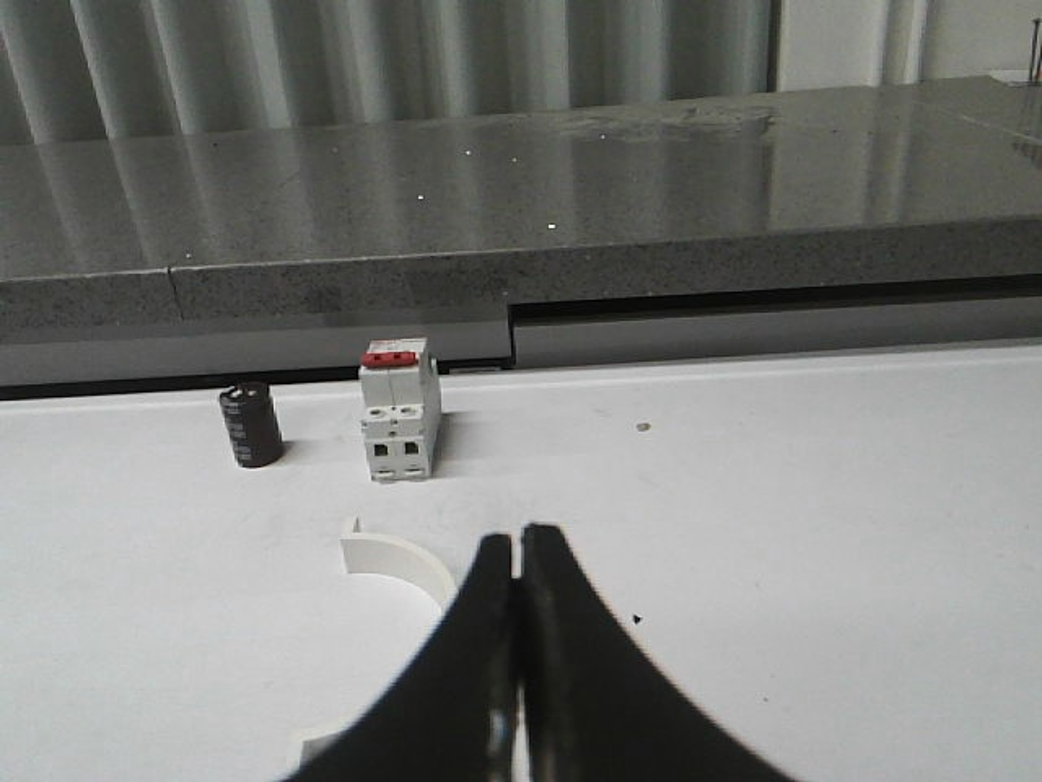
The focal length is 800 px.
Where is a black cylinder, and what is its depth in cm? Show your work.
Position in the image: (248, 408)
Endpoints: (240, 383), (262, 465)
Size in pixels = √((262 − 240)² + (465 − 383)²) = 85 px
Real size ≈ 5.3 cm
Distance from the camera = focal length × real size / size in pixels = 800 × 5.3 / 85 = 49.9 cm
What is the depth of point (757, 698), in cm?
31.9
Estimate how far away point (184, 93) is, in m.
1.02
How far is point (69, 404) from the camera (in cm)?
60.2
